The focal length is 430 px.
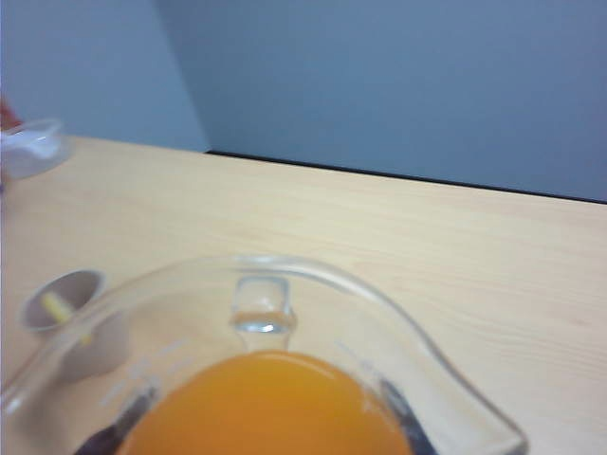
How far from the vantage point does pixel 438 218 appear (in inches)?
20.86

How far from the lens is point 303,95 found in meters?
1.976

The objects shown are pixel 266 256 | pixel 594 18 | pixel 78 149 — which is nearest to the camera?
pixel 266 256

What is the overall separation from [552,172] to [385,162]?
0.672 meters

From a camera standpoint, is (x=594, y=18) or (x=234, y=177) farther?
(x=594, y=18)

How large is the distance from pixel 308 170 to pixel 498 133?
1.174 m

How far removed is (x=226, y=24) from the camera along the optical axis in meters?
1.930

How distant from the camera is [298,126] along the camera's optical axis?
2.130 meters

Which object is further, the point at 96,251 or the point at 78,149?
the point at 78,149

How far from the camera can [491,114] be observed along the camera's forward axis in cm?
158.1

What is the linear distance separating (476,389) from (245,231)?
35.4cm

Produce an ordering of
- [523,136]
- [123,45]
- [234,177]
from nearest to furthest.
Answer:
[234,177] → [523,136] → [123,45]

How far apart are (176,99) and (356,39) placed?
1084mm

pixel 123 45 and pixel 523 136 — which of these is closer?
pixel 523 136

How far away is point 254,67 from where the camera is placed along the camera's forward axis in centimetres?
202.5

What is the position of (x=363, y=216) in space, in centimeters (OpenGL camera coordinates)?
(7.2, 1.3, -56.5)

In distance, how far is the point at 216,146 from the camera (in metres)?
2.559

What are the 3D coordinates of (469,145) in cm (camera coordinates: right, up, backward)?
(63.3, 31.8, -170.3)

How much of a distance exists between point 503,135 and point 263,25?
1.076 m

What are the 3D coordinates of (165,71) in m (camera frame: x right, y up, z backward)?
(-0.717, 0.773, -2.165)

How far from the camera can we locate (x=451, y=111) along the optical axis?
165.1 centimetres

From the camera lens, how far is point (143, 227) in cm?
65.5

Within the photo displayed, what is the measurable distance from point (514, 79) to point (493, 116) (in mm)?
152
